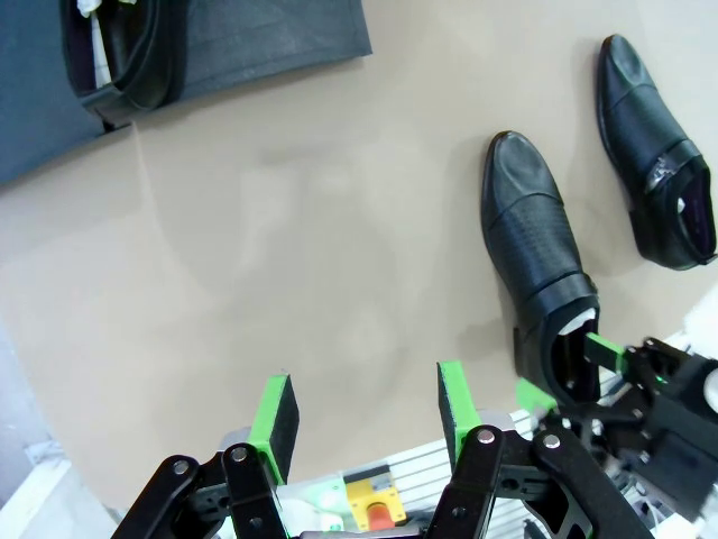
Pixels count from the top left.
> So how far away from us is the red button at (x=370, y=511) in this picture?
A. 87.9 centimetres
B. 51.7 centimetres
B. 51.7 centimetres
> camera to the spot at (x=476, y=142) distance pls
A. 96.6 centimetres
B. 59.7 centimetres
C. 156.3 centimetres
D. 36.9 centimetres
D. 36.9 centimetres
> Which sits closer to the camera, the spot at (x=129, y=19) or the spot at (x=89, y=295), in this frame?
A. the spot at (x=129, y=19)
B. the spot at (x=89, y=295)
A. the spot at (x=129, y=19)
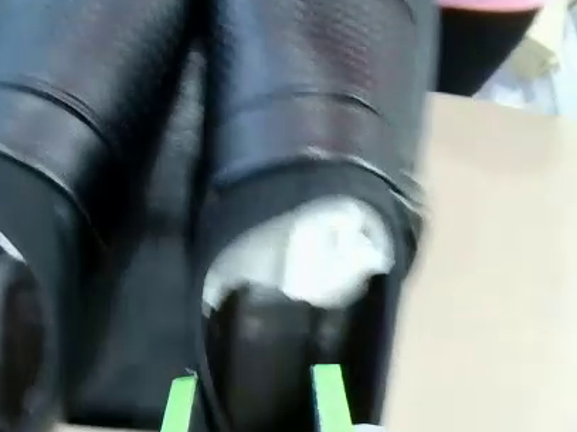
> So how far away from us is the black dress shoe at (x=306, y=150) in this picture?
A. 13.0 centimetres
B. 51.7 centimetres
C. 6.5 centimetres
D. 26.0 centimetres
A. 13.0 centimetres
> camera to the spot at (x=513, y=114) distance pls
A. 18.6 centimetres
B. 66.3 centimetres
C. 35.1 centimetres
C. 35.1 centimetres
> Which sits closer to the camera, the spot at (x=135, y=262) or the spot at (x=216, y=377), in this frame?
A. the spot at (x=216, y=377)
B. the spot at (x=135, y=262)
A. the spot at (x=216, y=377)
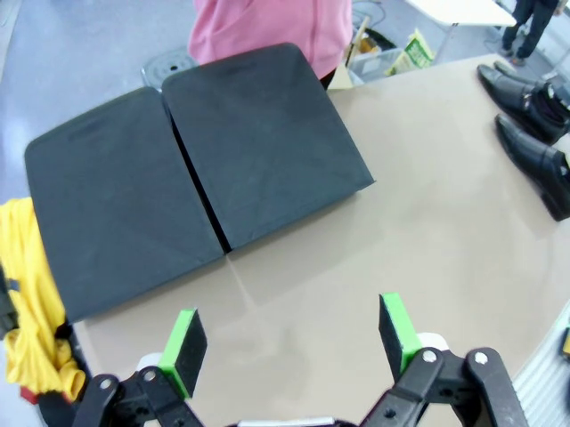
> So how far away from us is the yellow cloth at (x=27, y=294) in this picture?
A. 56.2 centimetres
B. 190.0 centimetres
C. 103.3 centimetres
A. 56.2 centimetres
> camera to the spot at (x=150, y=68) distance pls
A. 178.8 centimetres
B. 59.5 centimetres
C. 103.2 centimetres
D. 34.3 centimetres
A. 178.8 centimetres
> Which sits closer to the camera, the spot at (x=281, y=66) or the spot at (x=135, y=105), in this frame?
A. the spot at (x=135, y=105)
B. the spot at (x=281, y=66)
A. the spot at (x=135, y=105)
